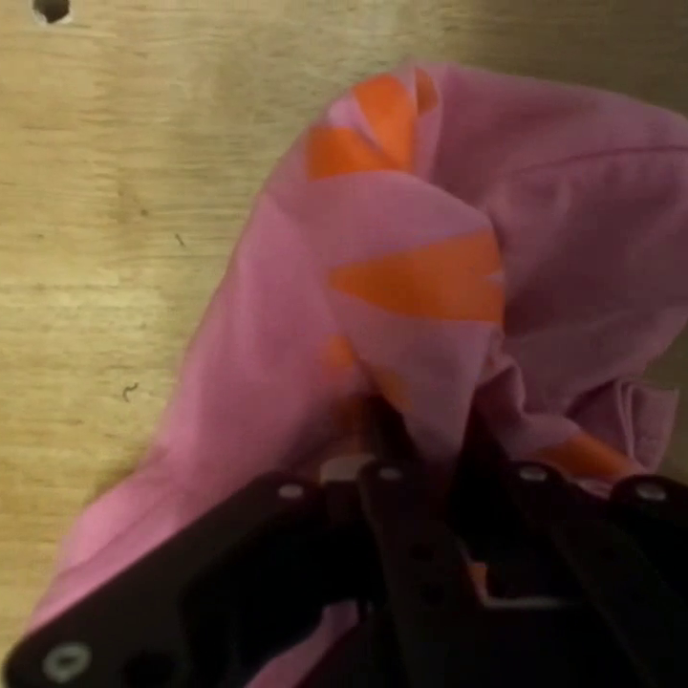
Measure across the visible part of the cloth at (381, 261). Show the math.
True size: about 8.3 cm
Endpoints: (341, 98), (433, 466)
Size in the image = sqrt((433 - 341)^2 + (466 - 98)^2) = 379 px
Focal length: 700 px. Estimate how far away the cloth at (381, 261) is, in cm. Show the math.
Distance from the camera = focal length * true size / size in the image = 700 * 8.3 / 379 = 15.3 cm
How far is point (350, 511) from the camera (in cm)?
12.1
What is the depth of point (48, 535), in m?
0.20
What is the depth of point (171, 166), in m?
0.18
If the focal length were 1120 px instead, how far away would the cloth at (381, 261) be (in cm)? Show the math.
Distance from the camera = focal length * true size / size in the image = 1120 * 8.3 / 379 = 24.5 cm
